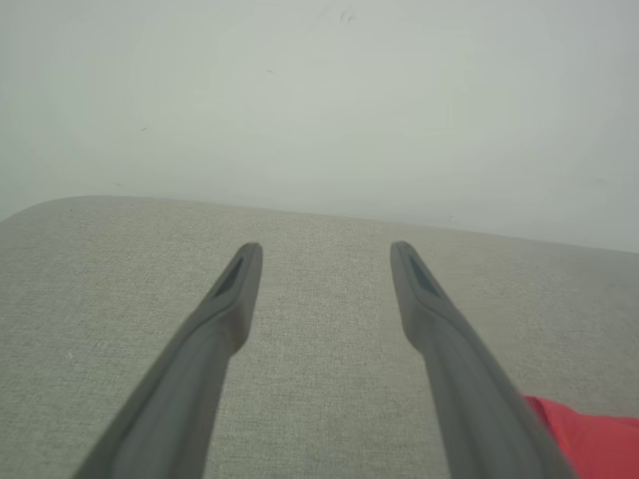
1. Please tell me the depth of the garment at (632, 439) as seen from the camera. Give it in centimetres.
20.6
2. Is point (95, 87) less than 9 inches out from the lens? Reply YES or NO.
NO
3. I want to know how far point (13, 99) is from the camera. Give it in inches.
21.7
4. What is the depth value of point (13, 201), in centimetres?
66.2
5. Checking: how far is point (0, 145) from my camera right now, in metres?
0.597
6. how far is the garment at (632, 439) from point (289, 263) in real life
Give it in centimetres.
30.8
